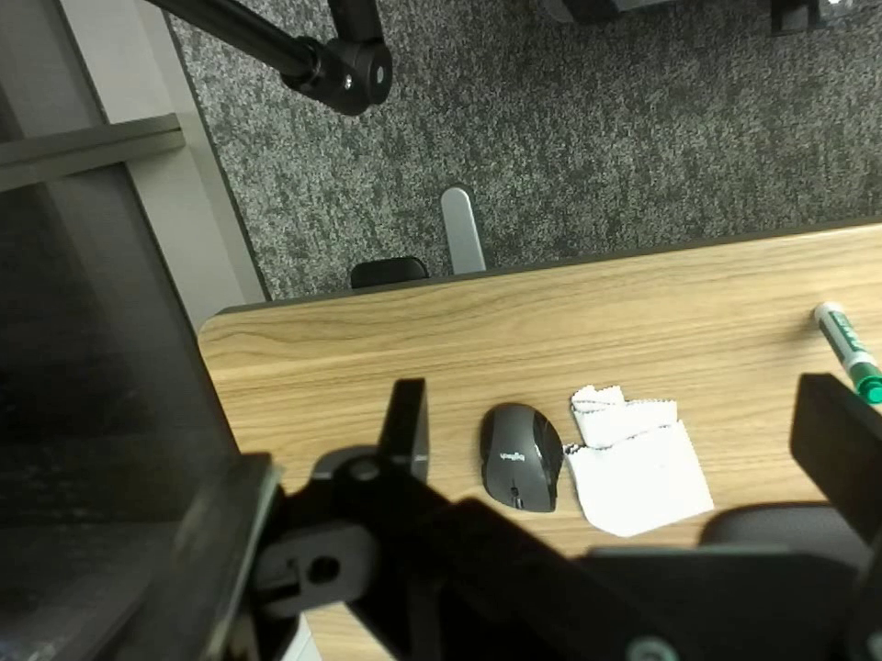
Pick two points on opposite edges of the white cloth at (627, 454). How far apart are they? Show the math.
Real span: about 10.1 cm
Opposite edges: (572, 473), (688, 435)
Apparent span = sqrt((688 - 572)^2 + (473 - 435)^2) = 122 px
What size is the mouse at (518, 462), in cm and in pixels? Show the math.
Real span: about 8.7 cm
Opposite edges: (511, 506), (528, 405)
Apparent span = sqrt((528 - 511)^2 + (506 - 405)^2) = 102 px
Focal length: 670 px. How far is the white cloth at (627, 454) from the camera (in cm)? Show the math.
Distance from the camera = focal length * real span / apparent span = 670 * 10.1 / 122 = 55.5 cm
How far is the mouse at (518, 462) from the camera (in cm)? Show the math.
Distance from the camera = focal length * real span / apparent span = 670 * 8.7 / 102 = 57.1 cm
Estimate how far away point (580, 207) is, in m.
1.28
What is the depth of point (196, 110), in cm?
136.2
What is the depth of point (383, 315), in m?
0.58
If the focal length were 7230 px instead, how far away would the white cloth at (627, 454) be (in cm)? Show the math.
Distance from the camera = focal length * real span / apparent span = 7230 * 10.1 / 122 = 598.5 cm
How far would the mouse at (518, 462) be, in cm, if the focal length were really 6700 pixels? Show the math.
Distance from the camera = focal length * real span / apparent span = 6700 * 8.7 / 102 = 571.5 cm
